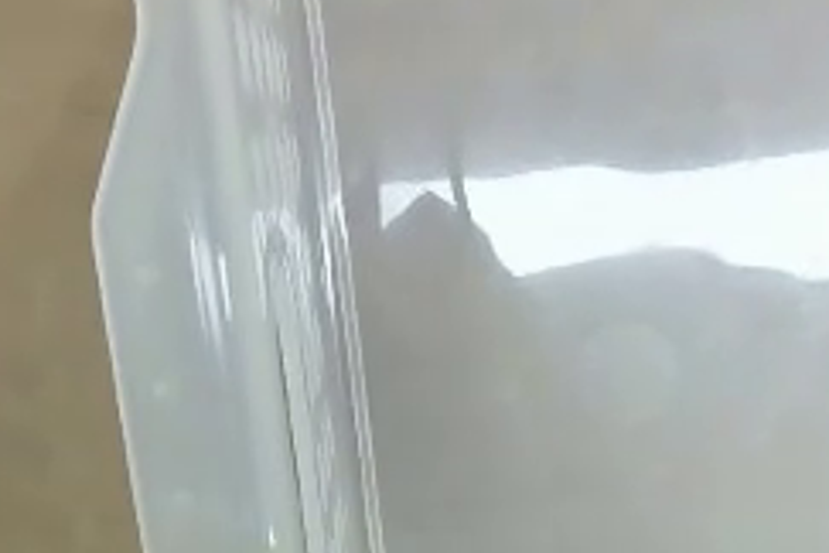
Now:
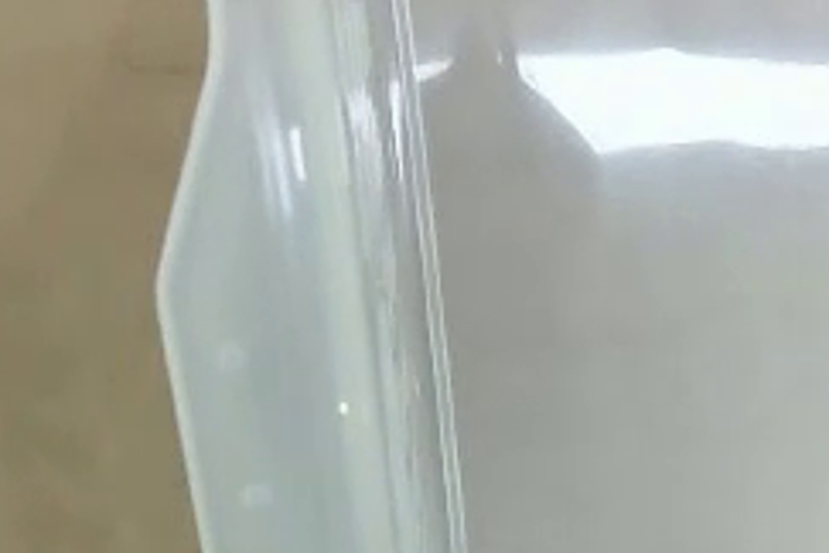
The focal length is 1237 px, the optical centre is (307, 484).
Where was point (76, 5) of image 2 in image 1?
[39, 61]
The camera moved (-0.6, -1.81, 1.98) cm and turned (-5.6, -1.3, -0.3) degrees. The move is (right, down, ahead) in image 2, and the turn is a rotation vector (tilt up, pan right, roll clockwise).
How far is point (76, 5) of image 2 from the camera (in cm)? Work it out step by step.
In image 1: (39, 61)
Lens distortion: too large to triangulate
Depth by eye: about 13.9 cm
